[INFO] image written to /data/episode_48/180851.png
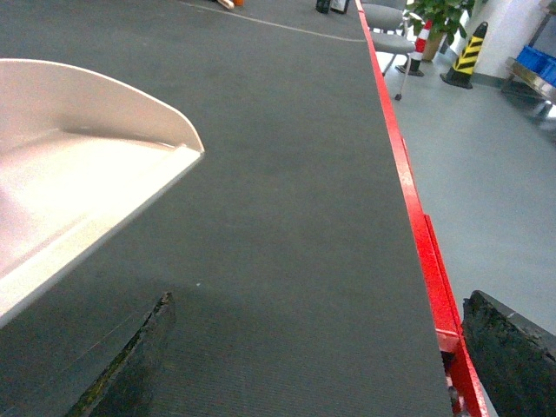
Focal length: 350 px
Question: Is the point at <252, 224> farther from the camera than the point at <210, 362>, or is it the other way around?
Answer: the point at <252, 224>

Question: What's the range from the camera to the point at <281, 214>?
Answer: 0.517 meters

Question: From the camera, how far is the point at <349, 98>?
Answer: 0.906 meters

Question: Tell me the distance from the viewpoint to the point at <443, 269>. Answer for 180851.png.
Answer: 0.474 meters

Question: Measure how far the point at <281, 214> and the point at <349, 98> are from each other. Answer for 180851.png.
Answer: 0.522 meters

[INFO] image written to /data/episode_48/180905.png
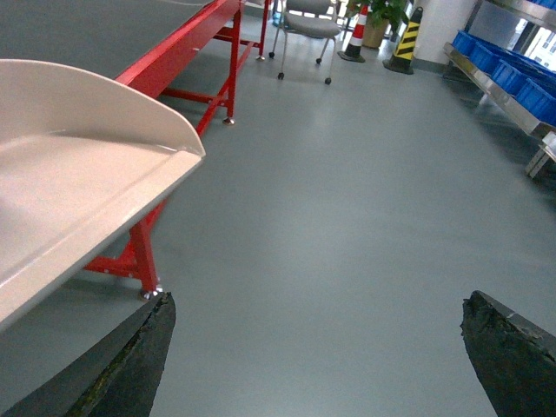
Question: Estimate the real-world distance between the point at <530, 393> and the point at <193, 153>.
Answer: 0.272 meters

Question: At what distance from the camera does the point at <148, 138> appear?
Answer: 0.296 meters

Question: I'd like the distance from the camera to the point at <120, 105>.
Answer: 0.286 meters

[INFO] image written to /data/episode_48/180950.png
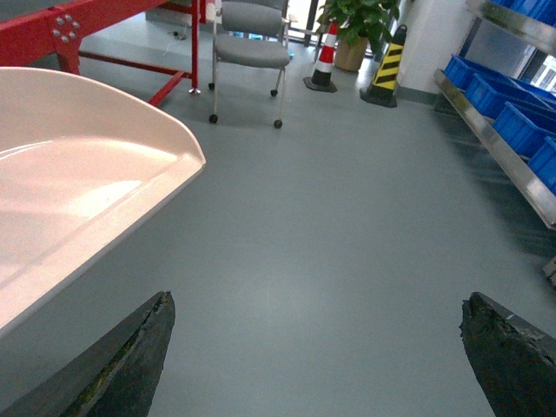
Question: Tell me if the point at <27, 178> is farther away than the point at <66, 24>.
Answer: nope

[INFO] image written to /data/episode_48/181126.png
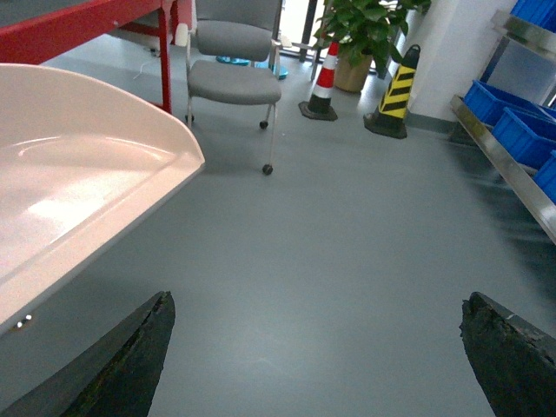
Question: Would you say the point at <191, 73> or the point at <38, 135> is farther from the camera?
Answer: the point at <191, 73>

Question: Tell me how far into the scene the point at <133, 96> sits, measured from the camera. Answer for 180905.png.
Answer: 0.283 meters

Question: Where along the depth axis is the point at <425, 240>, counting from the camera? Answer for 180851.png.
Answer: 0.534 meters

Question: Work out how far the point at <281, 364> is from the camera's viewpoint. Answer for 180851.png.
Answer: 0.346 meters

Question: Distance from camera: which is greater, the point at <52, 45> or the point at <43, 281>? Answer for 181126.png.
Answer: the point at <52, 45>

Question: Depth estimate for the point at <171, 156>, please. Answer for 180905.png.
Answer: 0.291 meters

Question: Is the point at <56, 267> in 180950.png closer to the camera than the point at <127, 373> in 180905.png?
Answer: nope

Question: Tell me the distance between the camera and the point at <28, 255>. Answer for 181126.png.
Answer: 0.217 meters

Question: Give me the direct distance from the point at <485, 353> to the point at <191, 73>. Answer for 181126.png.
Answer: 1.885 meters

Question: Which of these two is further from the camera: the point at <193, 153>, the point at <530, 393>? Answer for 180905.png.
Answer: the point at <193, 153>

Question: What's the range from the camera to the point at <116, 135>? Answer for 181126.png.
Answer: 0.298 meters

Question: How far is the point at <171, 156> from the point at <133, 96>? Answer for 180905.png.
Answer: 0.057 meters

